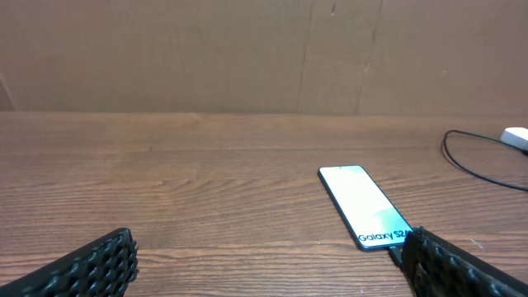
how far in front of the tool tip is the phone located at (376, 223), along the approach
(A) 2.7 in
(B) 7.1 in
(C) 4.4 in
(B)
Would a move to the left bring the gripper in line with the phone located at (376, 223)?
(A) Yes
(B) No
(B)
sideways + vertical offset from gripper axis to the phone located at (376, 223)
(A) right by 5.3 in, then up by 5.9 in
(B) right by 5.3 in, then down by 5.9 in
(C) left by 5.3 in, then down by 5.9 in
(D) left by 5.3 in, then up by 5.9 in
(B)
